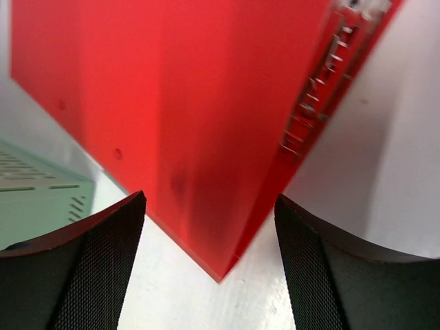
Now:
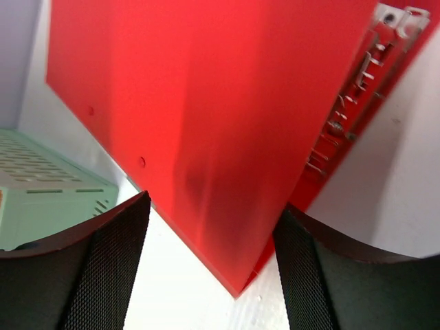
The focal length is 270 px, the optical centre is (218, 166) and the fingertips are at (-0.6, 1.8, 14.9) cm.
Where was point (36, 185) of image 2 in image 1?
[6, 183]
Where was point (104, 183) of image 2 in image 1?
[79, 178]
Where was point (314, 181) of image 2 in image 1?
[290, 162]
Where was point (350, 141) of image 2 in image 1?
[323, 122]
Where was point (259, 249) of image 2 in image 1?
[240, 232]
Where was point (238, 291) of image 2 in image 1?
[221, 276]
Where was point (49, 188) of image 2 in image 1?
[19, 186]
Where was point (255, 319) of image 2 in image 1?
[239, 302]
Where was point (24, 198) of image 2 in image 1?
out of view
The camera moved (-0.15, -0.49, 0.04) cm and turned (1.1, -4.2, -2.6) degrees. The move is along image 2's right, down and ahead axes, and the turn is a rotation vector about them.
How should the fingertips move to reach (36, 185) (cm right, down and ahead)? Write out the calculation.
Same point in image 1: (6, 183)
Lens distortion: small
With the camera's turn undone = (6, 183) rotated by (-1.1, 4.2, 2.6) degrees = (35, 178)
Parallax in y = 178 - 185 = -7 px, too small to triangulate
Depth by eye ~ 20.7 cm
Right of the camera ~ -14.2 cm
Down from the camera ~ 1.4 cm
Offset = (right, down, depth) - fingertips = (-14.2, 1.4, 20.7) - (-0.6, 1.8, 14.9) = (-13.6, -0.4, 5.8) cm
If I closed now, would that point be between the fingertips? no
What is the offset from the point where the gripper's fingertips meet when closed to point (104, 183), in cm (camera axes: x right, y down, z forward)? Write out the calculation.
Same point in image 1: (79, 178)
Lens distortion: small
With the camera's turn undone = (79, 178) rotated by (-1.1, 4.2, 2.6) degrees = (103, 177)
Parallax in y = 177 - 183 = -6 px, too small to triangulate
Depth by eye ~ 25.3 cm
Right of the camera = (x - centre x) * depth / focal length = (104 - 218) * 25.3 / 270 = -10.7 cm
Down from the camera = (y - centre y) * depth / focal length = (183 - 166) * 25.3 / 270 = 1.6 cm
Offset = (right, down, depth) - fingertips = (-10.7, 1.6, 25.3) - (-0.6, 1.8, 14.9) = (-10.1, -0.2, 10.4) cm
If I closed now, would that point be between the fingertips? no
